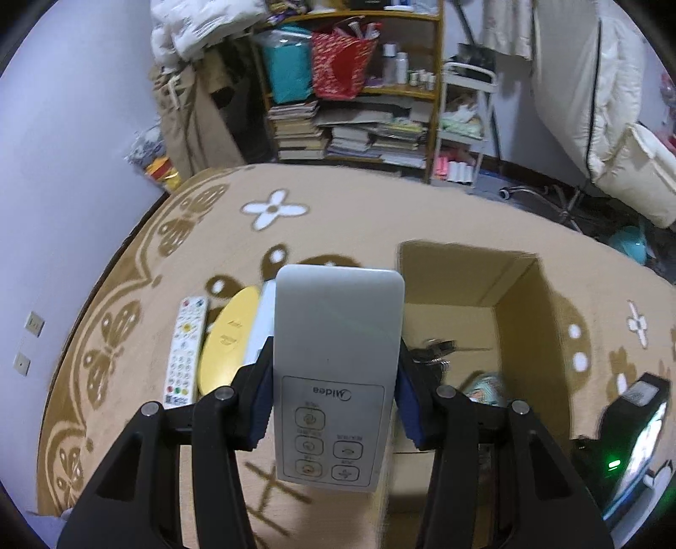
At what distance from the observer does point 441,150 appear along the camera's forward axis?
3.330 feet

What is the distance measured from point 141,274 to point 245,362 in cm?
28.9

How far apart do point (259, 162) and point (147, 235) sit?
0.894 meters

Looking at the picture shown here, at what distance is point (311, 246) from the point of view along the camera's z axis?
35.2cm

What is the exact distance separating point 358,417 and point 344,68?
3.084 ft

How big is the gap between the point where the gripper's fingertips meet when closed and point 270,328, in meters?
0.159

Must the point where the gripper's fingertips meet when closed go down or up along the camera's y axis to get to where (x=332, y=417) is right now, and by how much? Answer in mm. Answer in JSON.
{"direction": "down", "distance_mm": 21}

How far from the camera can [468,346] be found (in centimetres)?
25.9

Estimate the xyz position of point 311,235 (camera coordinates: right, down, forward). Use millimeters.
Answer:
(-32, -58, 364)

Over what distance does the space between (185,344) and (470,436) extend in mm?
305

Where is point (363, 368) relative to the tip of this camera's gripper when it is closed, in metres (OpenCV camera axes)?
(0.011, 0.000, -0.038)

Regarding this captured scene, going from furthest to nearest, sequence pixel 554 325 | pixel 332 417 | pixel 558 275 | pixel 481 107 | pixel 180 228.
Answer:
pixel 481 107 > pixel 180 228 > pixel 558 275 > pixel 554 325 > pixel 332 417

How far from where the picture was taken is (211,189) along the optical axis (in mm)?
483

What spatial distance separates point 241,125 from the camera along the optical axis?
1.041 meters

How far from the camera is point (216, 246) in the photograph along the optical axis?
1.210 feet

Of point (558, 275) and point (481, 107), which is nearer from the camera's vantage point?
point (558, 275)

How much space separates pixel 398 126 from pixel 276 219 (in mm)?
808

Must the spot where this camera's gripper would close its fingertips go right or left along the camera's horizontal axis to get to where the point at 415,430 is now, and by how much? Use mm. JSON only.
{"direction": "right", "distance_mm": 26}

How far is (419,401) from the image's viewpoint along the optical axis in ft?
0.243

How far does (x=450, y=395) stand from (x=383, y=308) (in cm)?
3.9

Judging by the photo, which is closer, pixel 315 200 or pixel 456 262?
pixel 456 262

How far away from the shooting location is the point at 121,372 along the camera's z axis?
10.23 inches

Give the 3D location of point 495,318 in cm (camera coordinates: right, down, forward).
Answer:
(19.6, 5.1, 27.1)

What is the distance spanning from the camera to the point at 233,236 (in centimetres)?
37.9

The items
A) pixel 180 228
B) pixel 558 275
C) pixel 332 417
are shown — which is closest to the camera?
pixel 332 417

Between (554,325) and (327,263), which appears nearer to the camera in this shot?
(554,325)

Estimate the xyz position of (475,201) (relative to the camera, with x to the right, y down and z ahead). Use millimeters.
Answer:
(251, -132, 402)
